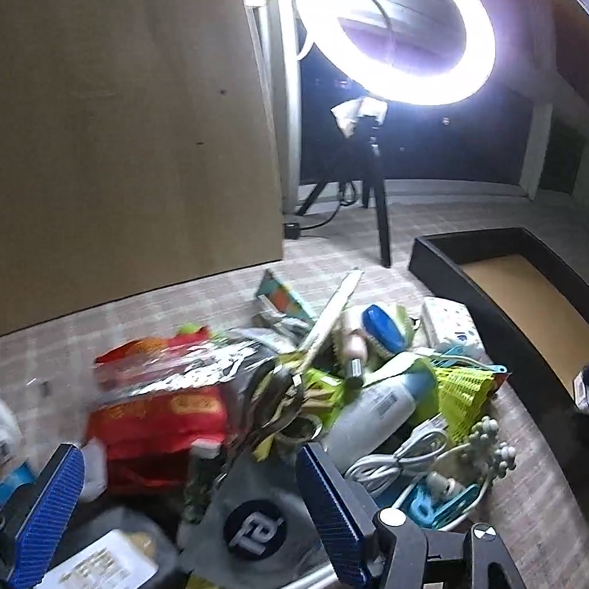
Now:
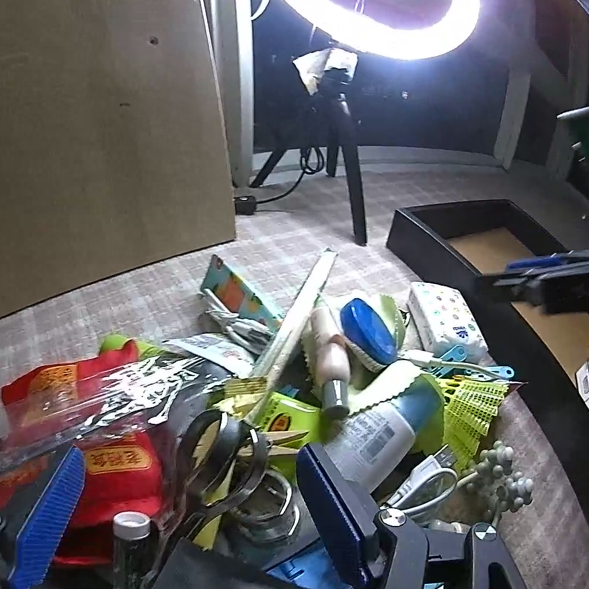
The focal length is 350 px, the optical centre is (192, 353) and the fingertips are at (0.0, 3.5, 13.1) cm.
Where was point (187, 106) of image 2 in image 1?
[246, 144]
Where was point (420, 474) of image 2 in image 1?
[418, 433]
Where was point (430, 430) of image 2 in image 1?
[427, 401]
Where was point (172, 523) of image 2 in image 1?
[238, 440]
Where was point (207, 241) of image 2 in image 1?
[259, 258]
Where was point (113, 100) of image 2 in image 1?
[189, 138]
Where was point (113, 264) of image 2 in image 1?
[183, 273]
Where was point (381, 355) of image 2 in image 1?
[392, 347]
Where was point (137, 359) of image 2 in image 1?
[208, 340]
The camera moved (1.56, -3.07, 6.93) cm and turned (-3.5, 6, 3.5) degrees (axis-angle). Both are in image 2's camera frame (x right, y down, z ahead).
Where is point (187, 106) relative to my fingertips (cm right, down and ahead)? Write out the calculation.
In image 1: (246, 144)
Lens distortion: too large to triangulate
Estimated depth ≈ 24.3 cm
Right of the camera ≈ -0.4 cm
Down from the camera ≈ -20.9 cm
Offset = (right, down, depth) − fingertips = (-0.4, -20.9, 24.3) − (0.0, 3.5, 13.1) = (-0.4, -24.4, 11.2) cm
Between the fingers? no
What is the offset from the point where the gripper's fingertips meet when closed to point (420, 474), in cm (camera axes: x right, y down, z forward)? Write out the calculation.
In image 1: (418, 433)
Lens distortion: too large to triangulate
Estimated depth ≈ 14.8 cm
Right of the camera ≈ 12.0 cm
Down from the camera ≈ 6.4 cm
Offset = (right, down, depth) − fingertips = (12.0, 6.4, 14.8) − (0.0, 3.5, 13.1) = (12.0, 2.9, 1.7) cm
Between the fingers? no
